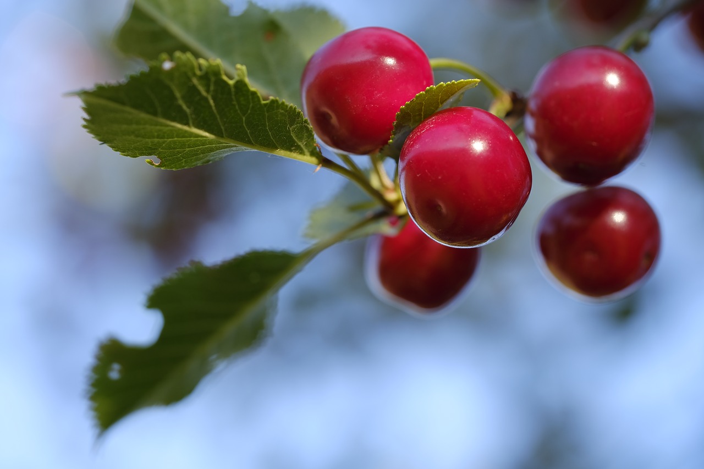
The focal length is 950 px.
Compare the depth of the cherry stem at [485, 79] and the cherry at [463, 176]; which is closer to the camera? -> The cherry.
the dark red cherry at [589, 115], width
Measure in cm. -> 1.7cm
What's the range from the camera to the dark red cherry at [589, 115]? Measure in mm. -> 128mm.
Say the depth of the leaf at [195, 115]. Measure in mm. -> Its depth is about 112mm.
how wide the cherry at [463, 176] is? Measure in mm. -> I'd estimate 16mm.
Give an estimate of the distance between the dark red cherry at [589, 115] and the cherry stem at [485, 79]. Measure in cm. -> Straight line: 1.7cm.
